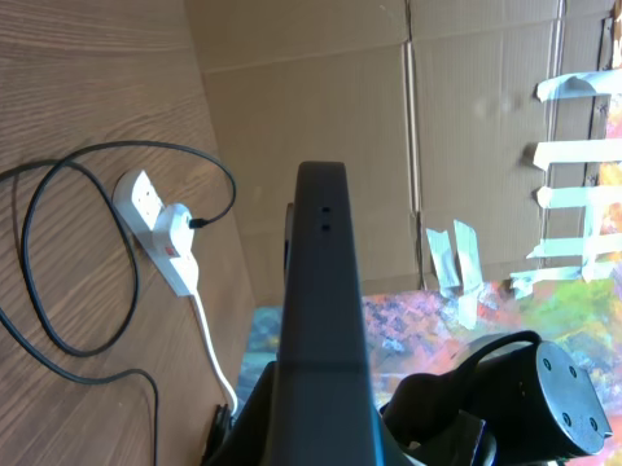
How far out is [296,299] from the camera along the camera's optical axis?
81 mm

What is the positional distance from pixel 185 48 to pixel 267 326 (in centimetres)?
71.5

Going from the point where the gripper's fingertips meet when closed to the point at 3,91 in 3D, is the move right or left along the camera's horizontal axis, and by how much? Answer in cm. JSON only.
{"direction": "left", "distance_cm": 24.9}

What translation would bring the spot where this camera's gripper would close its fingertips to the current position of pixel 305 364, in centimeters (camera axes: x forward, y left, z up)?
(-2.6, 0.1, 1.2)

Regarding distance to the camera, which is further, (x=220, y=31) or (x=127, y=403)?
(x=220, y=31)

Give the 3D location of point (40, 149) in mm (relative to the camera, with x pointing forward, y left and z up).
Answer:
(376, 242, 75)

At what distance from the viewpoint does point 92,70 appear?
1.559ft

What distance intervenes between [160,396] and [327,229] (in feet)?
1.689

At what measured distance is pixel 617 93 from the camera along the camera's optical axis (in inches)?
35.35

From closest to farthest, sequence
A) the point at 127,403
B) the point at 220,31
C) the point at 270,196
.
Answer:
the point at 127,403 → the point at 220,31 → the point at 270,196

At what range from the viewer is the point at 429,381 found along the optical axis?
0.903ft

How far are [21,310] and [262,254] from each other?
0.743 meters

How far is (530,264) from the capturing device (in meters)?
1.074

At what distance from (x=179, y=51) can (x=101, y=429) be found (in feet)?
2.127

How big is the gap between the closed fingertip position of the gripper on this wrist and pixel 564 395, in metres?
0.181

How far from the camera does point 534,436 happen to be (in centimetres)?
20.4

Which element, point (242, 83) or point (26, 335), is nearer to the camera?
point (26, 335)

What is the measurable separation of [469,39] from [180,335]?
0.794m

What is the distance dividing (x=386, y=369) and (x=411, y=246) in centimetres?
40.5

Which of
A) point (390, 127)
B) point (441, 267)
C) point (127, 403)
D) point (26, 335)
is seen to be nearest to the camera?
point (26, 335)

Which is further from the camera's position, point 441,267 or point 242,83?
point 441,267

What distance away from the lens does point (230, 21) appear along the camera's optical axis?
860 mm

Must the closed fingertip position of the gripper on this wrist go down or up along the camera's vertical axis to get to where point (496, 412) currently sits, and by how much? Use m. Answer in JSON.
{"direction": "down", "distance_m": 0.059}

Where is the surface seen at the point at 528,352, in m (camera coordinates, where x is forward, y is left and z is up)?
(0.218, -0.113, -0.063)

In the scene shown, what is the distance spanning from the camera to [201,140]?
83.8 cm

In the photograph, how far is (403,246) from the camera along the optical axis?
3.464 ft

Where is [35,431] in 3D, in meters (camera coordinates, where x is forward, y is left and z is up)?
(0.326, 0.214, -0.155)
